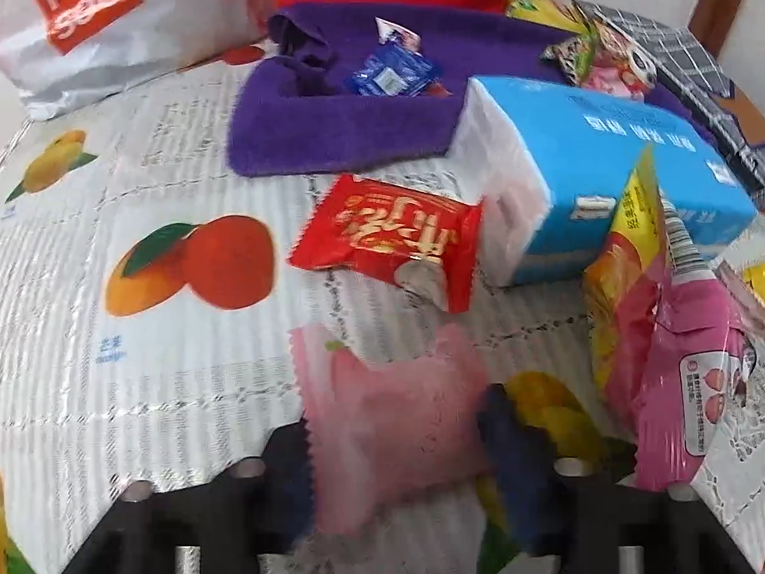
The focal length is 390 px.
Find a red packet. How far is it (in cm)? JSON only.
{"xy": [410, 239], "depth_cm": 14.4}
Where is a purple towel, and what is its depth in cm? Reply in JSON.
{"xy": [297, 121], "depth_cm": 16.8}
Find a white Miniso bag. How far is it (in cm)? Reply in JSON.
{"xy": [132, 16], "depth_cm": 18.4}
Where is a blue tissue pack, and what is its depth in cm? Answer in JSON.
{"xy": [550, 156], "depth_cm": 12.6}
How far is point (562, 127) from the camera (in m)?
0.136
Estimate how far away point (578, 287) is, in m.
0.168
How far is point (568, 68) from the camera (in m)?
0.281
